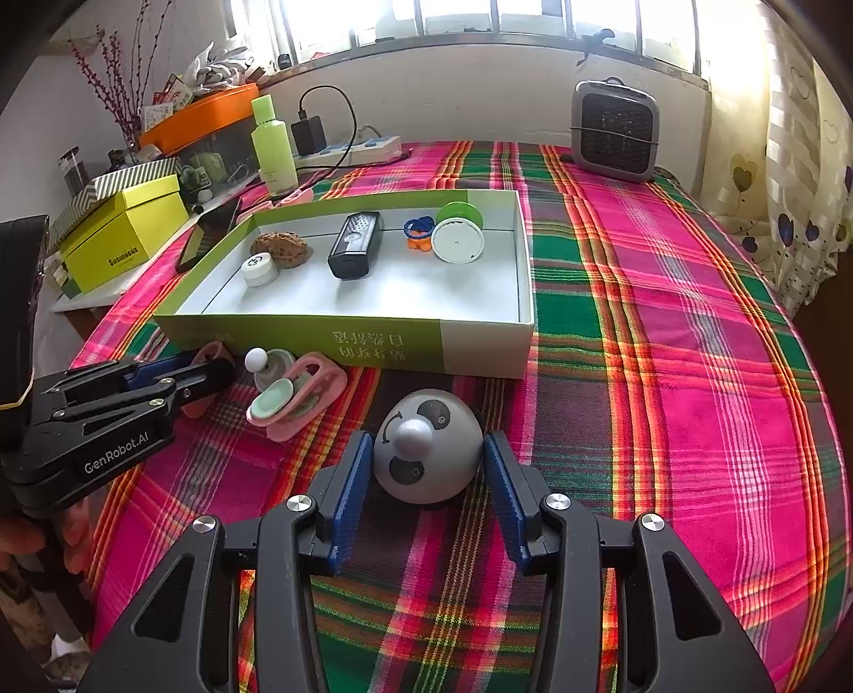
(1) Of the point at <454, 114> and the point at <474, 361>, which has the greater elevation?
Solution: point at <454, 114>
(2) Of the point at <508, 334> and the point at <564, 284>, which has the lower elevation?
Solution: point at <564, 284>
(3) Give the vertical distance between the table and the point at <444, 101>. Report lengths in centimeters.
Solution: 6.9
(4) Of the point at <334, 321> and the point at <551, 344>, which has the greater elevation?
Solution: point at <334, 321>
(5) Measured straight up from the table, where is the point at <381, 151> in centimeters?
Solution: 1.7
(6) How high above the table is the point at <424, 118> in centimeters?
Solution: 3.6
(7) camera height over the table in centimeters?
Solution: 12.6
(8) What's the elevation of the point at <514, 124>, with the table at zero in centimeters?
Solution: 1.9
